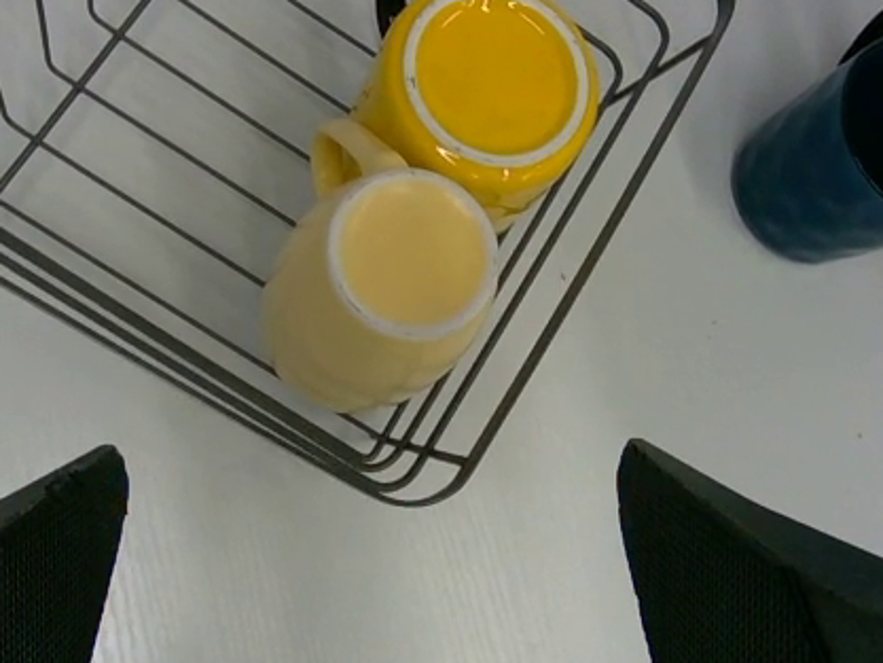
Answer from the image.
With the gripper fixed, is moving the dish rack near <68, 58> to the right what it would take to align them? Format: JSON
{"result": true}

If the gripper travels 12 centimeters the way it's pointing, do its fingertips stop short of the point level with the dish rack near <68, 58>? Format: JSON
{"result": true}

